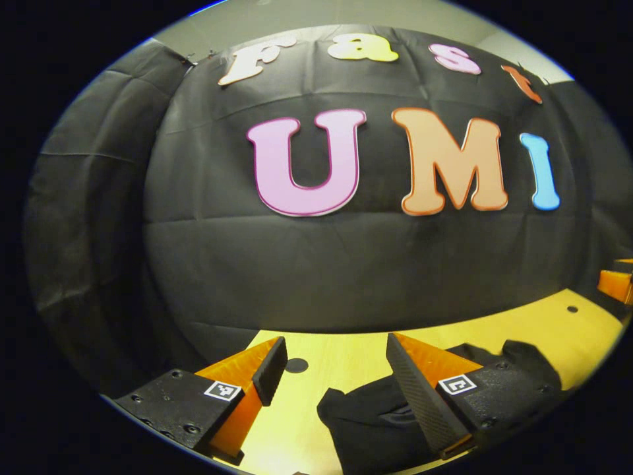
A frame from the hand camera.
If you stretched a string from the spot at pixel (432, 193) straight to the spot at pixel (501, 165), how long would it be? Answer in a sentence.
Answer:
The Euclidean distance from the spot at pixel (432, 193) to the spot at pixel (501, 165) measures 261 mm.
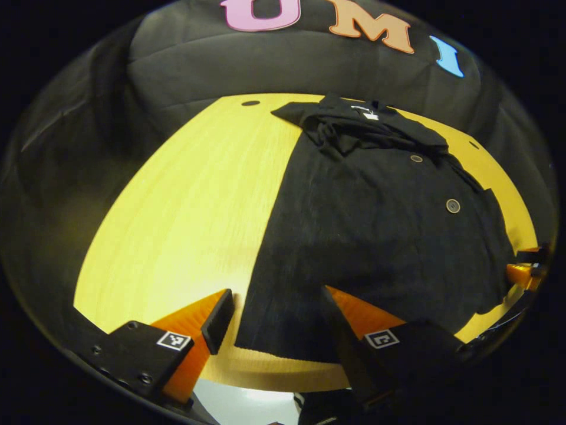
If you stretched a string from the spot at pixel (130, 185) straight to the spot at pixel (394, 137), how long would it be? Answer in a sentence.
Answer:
The Euclidean distance from the spot at pixel (130, 185) to the spot at pixel (394, 137) measures 456 mm.
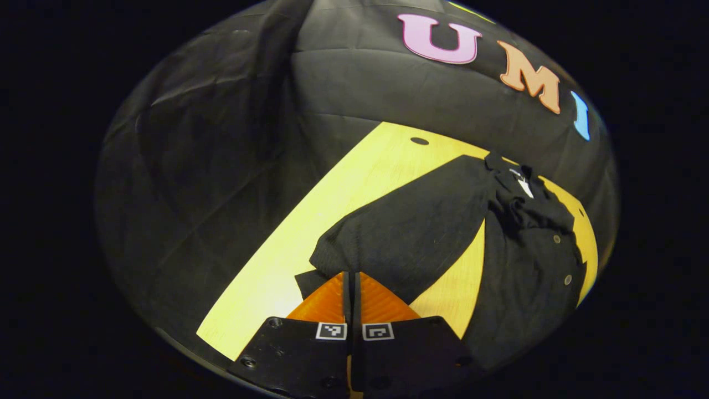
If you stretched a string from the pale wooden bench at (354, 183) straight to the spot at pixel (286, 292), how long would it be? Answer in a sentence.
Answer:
The Euclidean distance from the pale wooden bench at (354, 183) to the spot at pixel (286, 292) measures 185 mm.
